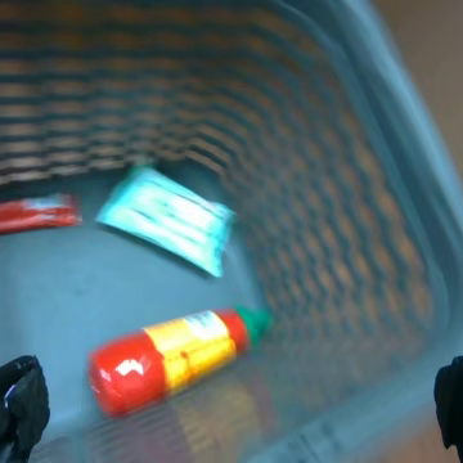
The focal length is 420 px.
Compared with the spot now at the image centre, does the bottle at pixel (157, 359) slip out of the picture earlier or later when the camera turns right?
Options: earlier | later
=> earlier
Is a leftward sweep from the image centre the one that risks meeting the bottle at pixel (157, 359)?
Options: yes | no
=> yes
